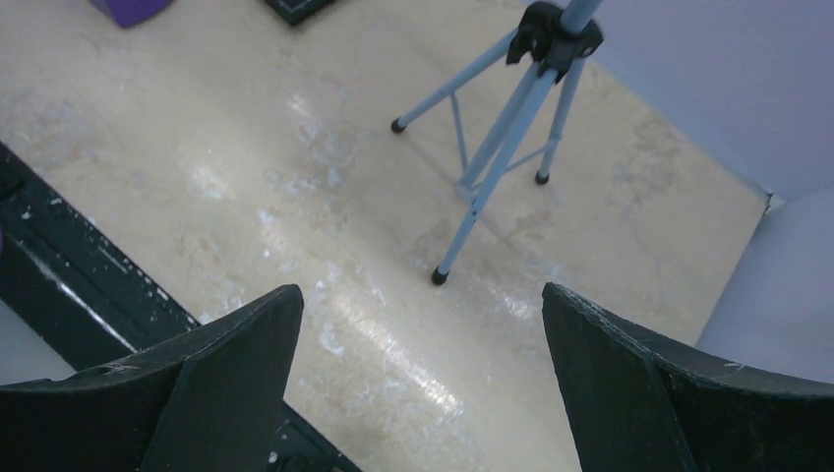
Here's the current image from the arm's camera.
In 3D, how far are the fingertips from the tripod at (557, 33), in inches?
9.9 in.
